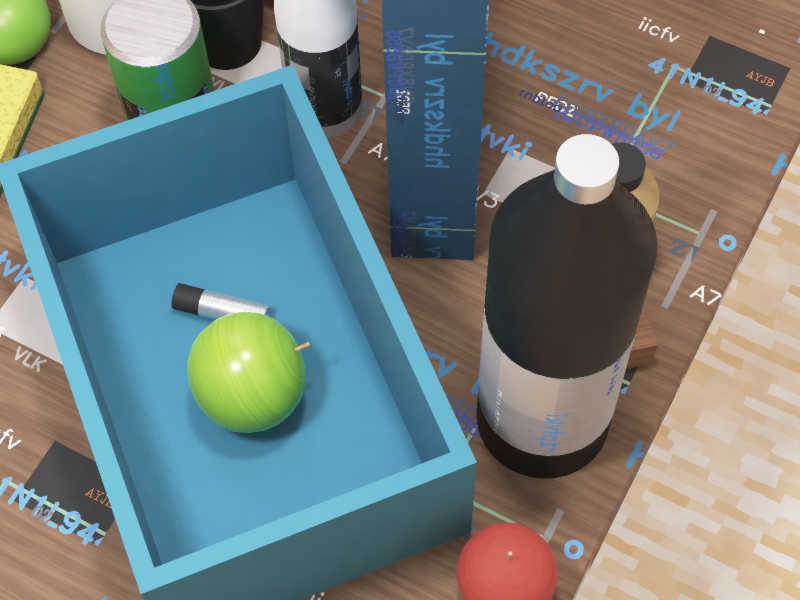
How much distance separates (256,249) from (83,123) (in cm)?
17.1

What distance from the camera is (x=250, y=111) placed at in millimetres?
1004

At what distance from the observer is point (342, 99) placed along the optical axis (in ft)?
3.540

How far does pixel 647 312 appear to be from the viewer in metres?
1.045

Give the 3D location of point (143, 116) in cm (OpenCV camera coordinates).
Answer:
(-16.4, -11.8, 98.1)

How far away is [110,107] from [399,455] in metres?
0.350

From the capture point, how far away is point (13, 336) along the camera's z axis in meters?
1.043

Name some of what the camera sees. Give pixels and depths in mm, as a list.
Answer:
- bottle (561, 311): 784 mm

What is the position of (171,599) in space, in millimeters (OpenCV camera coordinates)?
(-129, 169, 862)

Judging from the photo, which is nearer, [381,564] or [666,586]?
[381,564]

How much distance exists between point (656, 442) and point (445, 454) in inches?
35.44

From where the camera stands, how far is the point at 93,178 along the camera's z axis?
3.275 feet

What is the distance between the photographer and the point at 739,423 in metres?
1.738

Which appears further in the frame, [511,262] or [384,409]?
[384,409]

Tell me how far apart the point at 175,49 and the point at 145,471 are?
0.276 meters

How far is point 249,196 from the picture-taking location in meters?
1.089

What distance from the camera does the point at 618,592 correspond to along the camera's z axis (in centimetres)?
164.9

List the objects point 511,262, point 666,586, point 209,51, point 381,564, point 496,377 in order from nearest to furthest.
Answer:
point 511,262 < point 496,377 < point 381,564 < point 209,51 < point 666,586
